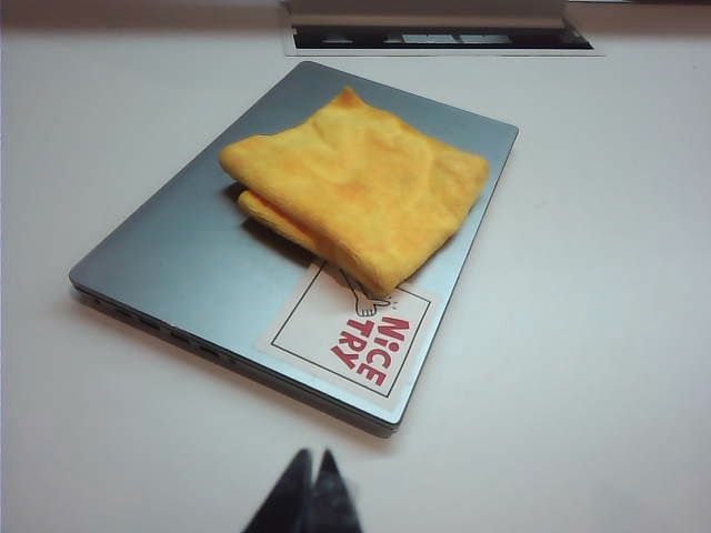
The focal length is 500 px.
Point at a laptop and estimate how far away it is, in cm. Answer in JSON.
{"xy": [168, 250], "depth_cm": 34.2}
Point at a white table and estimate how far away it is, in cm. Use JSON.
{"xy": [578, 368], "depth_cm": 33.4}
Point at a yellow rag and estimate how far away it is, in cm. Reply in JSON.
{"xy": [361, 189], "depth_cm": 36.5}
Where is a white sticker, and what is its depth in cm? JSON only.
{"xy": [356, 327], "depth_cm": 31.6}
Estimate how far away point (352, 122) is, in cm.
41.6
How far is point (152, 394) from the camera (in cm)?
29.6
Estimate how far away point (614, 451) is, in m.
0.299
